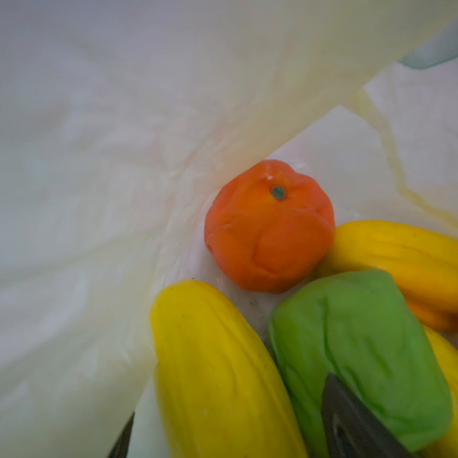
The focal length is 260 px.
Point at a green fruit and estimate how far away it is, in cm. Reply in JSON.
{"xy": [345, 328], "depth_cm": 10.3}
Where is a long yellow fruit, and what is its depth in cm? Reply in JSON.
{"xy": [225, 406], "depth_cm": 9.1}
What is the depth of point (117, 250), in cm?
17.8
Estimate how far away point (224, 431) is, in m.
0.087
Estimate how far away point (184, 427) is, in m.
0.091
